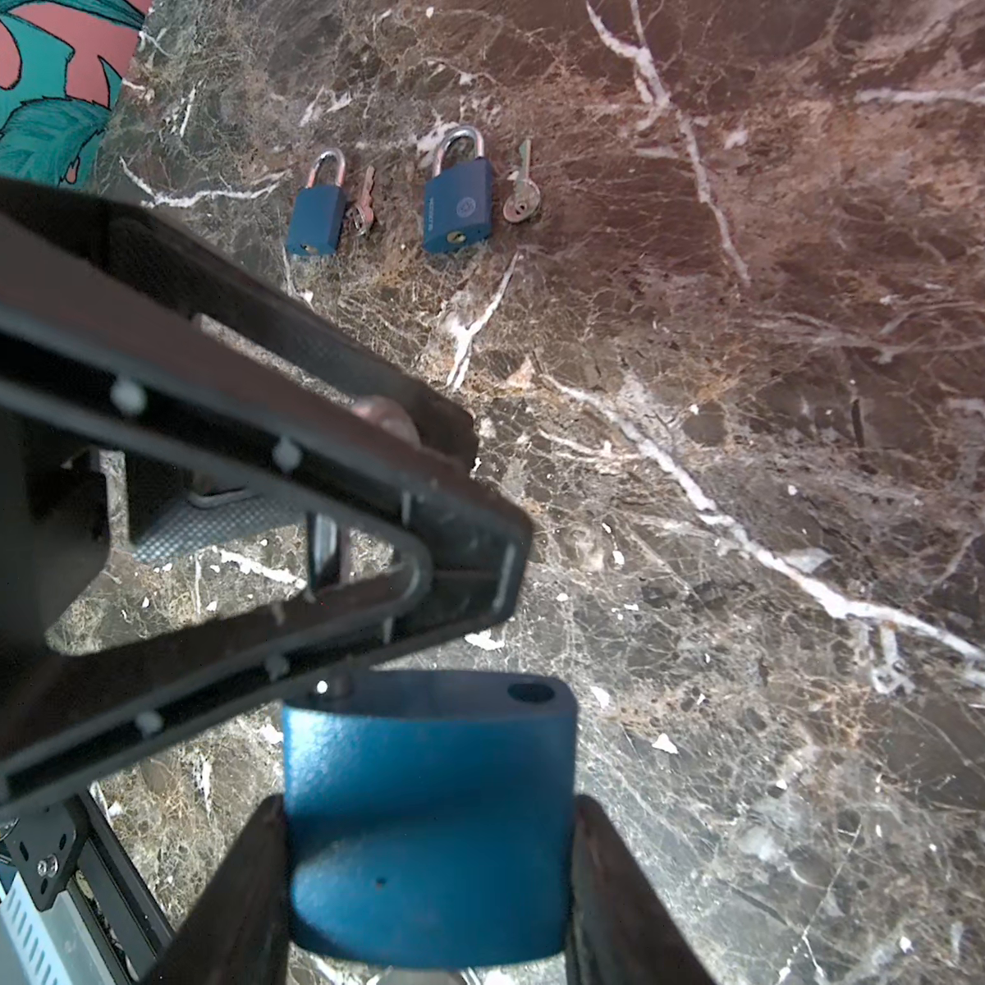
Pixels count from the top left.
<question>Determine the length of the dark padlock at (457, 203).
a) 2.6 inches
b) 12.3 inches
c) 5.7 inches</question>
<answer>a</answer>
<question>depth from camera for the dark padlock at (457, 203)
a) 5.1 inches
b) 24.7 inches
c) 54.2 inches
d) 11.2 inches</question>
<answer>d</answer>
